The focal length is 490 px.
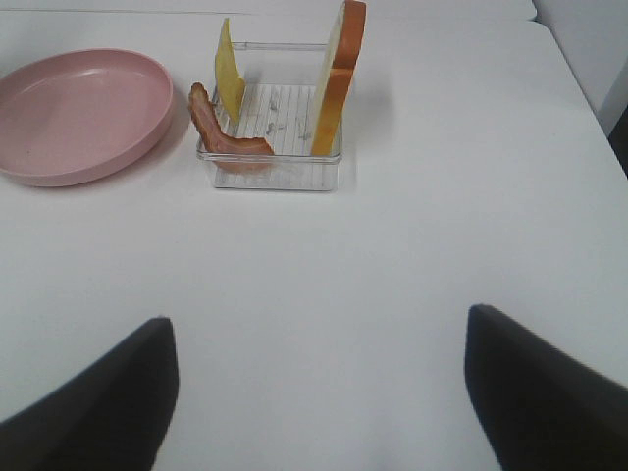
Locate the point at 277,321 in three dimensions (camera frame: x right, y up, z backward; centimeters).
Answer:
(-2.9, -8.1, -38.1)

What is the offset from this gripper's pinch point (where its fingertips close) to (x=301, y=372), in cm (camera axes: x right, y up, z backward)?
(-0.9, -8.0, -23.4)

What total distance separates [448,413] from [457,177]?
0.230 metres

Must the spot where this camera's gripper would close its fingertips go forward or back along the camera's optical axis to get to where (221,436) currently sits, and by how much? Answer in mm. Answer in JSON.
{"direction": "forward", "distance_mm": 207}

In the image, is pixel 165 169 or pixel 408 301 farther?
pixel 165 169

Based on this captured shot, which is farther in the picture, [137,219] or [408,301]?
[137,219]

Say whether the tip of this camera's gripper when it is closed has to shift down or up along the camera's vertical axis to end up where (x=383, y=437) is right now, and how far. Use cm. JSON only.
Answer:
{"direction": "down", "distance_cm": 11.3}

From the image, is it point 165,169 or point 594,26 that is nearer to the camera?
point 165,169

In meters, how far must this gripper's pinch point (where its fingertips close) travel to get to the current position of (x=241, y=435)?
0.241

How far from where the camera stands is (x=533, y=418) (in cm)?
9.0

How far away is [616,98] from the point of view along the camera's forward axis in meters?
0.529

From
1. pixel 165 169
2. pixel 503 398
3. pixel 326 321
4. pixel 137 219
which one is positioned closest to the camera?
pixel 503 398

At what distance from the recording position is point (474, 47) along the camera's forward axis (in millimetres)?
623

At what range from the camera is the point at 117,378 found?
88mm

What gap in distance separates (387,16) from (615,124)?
315 mm

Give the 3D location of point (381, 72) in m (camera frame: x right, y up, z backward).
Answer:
(0.081, 0.176, -0.594)

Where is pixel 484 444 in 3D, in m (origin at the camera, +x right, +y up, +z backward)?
(0.111, -0.147, -0.322)

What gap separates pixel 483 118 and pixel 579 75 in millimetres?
146

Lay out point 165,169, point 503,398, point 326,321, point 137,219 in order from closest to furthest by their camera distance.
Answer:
point 503,398
point 326,321
point 137,219
point 165,169

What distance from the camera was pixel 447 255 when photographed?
0.419 m

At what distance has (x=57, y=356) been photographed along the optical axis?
0.364 meters

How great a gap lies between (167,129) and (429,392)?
0.375 m

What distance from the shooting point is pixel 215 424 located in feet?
1.091

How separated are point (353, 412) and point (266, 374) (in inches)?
2.64

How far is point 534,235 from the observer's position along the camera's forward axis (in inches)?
17.05

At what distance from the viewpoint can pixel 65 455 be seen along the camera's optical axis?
2.69 inches

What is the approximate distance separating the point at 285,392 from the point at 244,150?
8.48 inches
